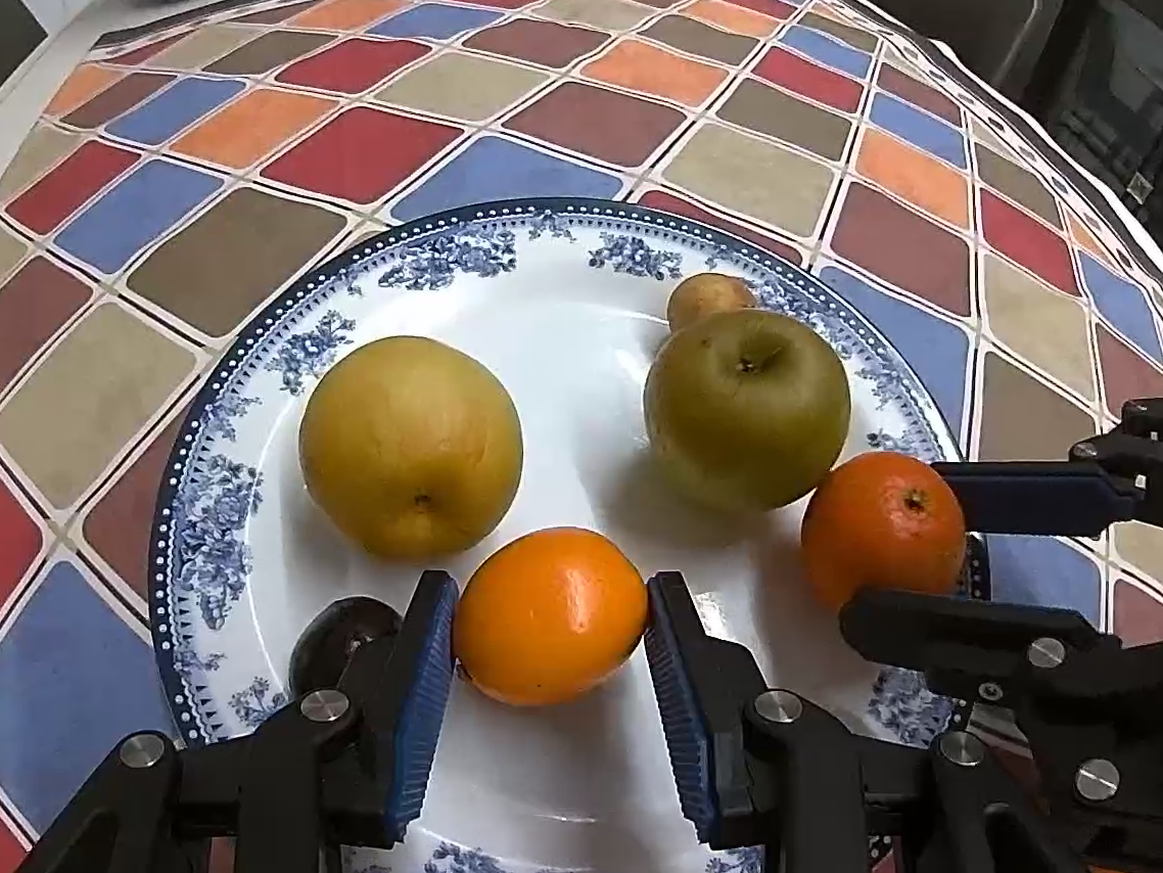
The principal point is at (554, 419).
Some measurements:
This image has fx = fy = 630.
Estimate where the yellow pear is relative to the camera in 3D, returning x, y, z in millimetres with axes x right, y down, z forward.
(-27, 3, 117)
If the camera's axes are x right, y down, z forward, what are the coordinates of the green apple relative to the camera, in millimetres?
(41, -5, 126)
so where's the darker tangerine relative to the camera? x, y, z please, in millimetres, axes x right, y down, z forward.
(69, 24, 117)
